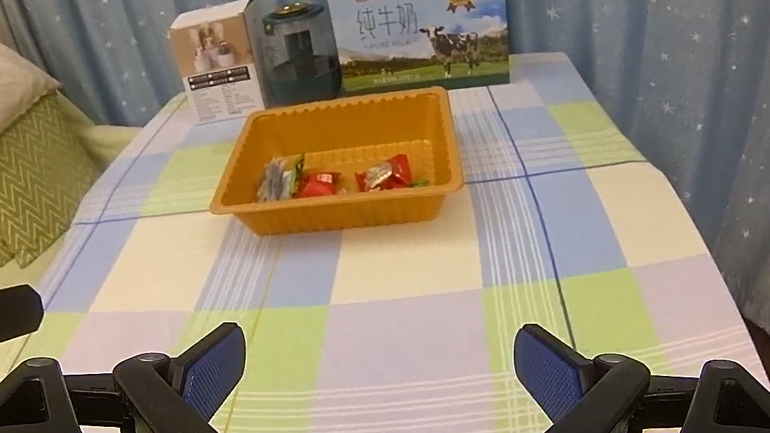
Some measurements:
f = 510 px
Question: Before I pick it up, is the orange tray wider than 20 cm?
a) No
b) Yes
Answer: b) Yes

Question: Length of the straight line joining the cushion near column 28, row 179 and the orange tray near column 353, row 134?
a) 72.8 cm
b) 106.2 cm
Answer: b) 106.2 cm

